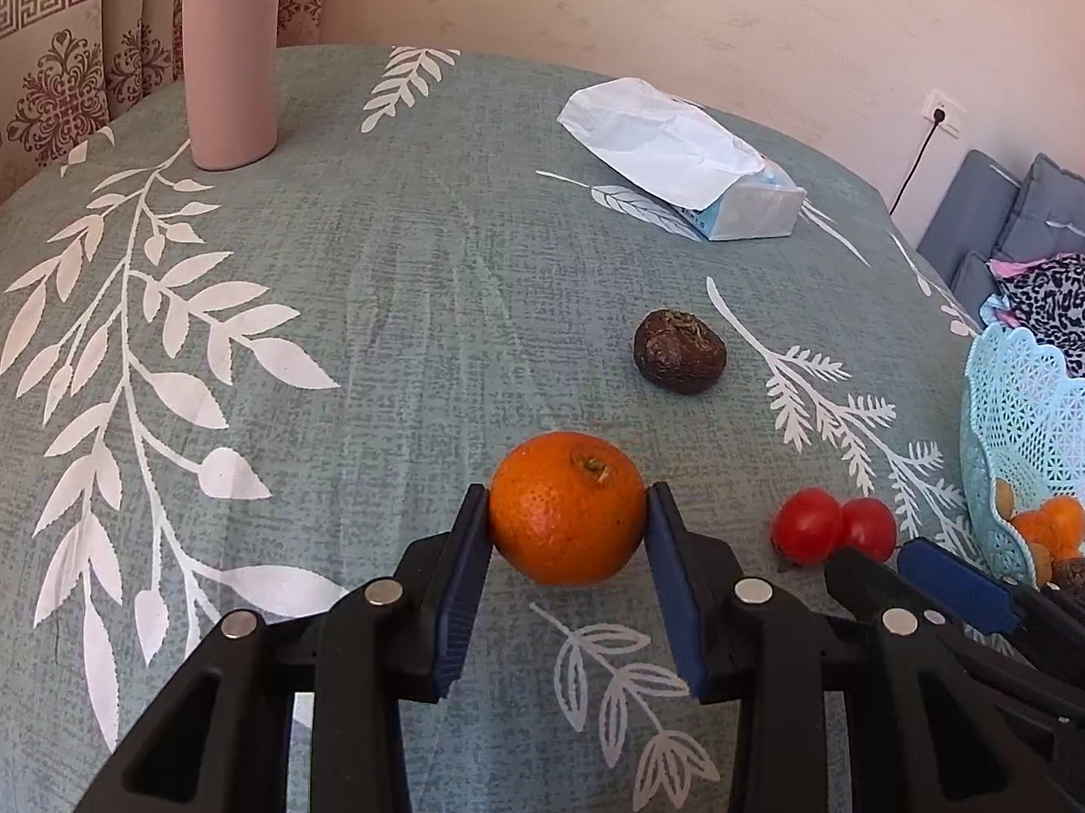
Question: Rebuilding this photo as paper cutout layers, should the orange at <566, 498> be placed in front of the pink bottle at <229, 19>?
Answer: yes

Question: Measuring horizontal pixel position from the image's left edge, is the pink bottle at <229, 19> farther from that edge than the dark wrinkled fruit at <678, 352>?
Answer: no

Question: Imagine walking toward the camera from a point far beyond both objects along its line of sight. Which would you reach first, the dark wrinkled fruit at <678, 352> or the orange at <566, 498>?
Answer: the dark wrinkled fruit

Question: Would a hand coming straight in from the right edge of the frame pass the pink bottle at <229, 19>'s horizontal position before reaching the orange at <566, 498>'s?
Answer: no

